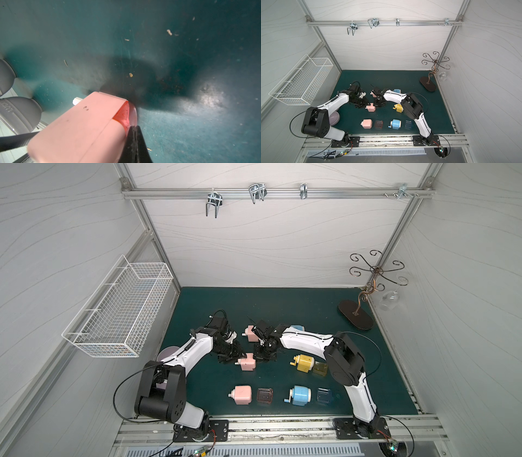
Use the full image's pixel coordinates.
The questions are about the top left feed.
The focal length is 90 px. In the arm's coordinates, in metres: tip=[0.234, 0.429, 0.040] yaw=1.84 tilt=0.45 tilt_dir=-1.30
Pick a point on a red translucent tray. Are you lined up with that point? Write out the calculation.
Red translucent tray: at (125, 114)
Where the gripper would land: (140, 114)
Offset right in the picture: about -0.013 m
Offset up in the picture: about 0.010 m
Picture right, in the arm's axes = (cos(yaw), sin(yaw)) = (cos(1.84), sin(1.84)) = (-0.266, 0.964)
Picture up, in the arm's axes = (-sin(yaw), cos(yaw)) = (-0.964, -0.266)
Move = offset right * picture right + offset up * picture up = -0.013 * (-0.266, 0.964) + 0.010 * (-0.964, -0.266) = (-0.006, -0.015) m
New position = tip + move = (0.234, 0.429) + (-0.006, -0.015) = (0.228, 0.414) m
Length of the move = sqrt((-0.006)^2 + (-0.015)^2) = 0.016 m
Lined up (within 0.02 m)? 0.016 < 0.02, so yes
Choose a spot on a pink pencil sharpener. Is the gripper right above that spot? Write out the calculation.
Pink pencil sharpener: at (79, 127)
Where the gripper would land: (140, 114)
Offset right in the picture: about -0.037 m
Offset up in the picture: about 0.019 m (measured parallel to the ground, though from here the point appears below the landing spot)
Picture right, in the arm's axes = (cos(yaw), sin(yaw)) = (cos(1.84), sin(1.84)) = (-0.266, 0.964)
Picture up, in the arm's axes = (-sin(yaw), cos(yaw)) = (-0.964, -0.266)
Move = offset right * picture right + offset up * picture up = -0.037 * (-0.266, 0.964) + 0.019 * (-0.964, -0.266) = (-0.008, -0.041) m
New position = tip + move = (0.234, 0.429) + (-0.008, -0.041) = (0.226, 0.388) m
Length of the move = sqrt((-0.008)^2 + (-0.041)^2) = 0.042 m
Lined up (within 0.02 m)? 0.042 >= 0.02, so no
